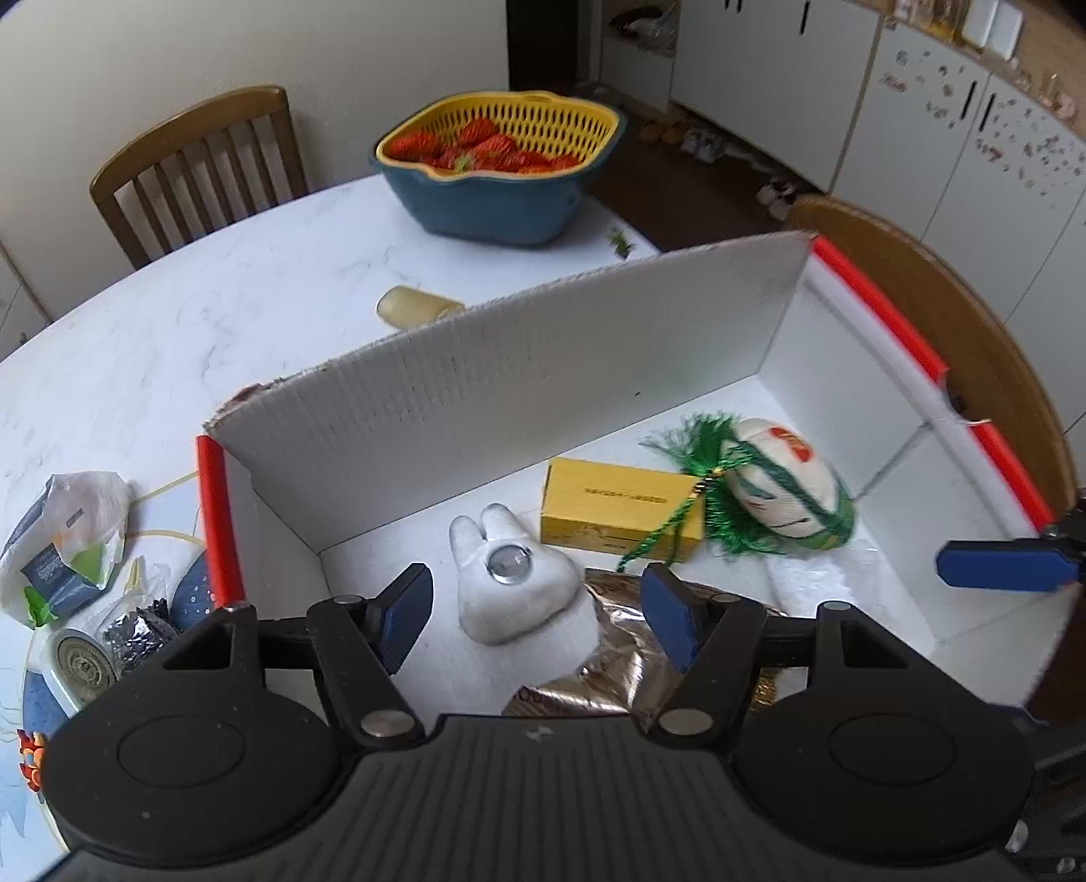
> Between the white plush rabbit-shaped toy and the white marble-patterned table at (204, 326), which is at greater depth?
the white marble-patterned table
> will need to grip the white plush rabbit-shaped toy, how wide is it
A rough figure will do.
5 cm
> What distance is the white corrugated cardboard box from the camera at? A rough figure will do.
21 cm
